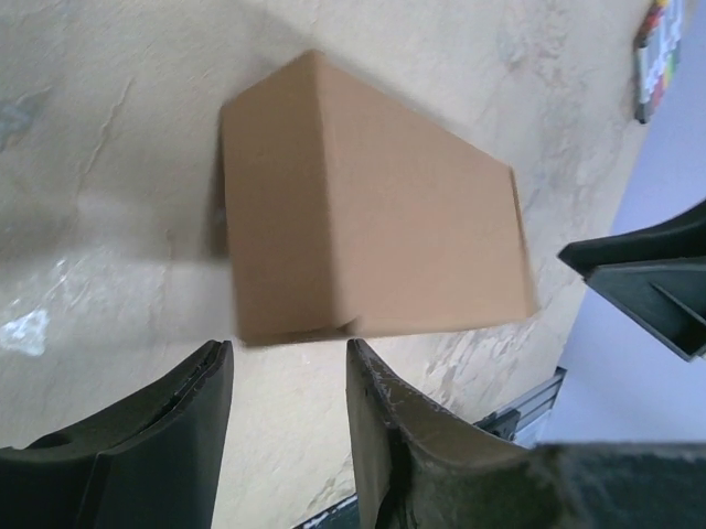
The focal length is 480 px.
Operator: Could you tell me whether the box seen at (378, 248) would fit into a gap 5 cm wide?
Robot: No.
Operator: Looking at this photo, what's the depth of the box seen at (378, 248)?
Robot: 16.7 cm.
